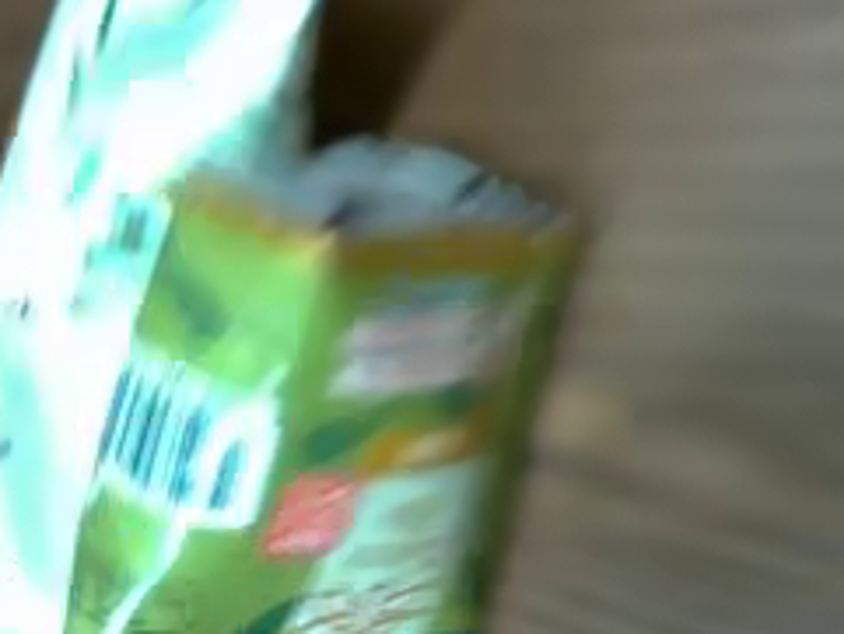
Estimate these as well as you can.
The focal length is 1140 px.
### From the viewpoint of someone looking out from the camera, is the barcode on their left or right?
Left

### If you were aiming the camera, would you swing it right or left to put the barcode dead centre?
Left

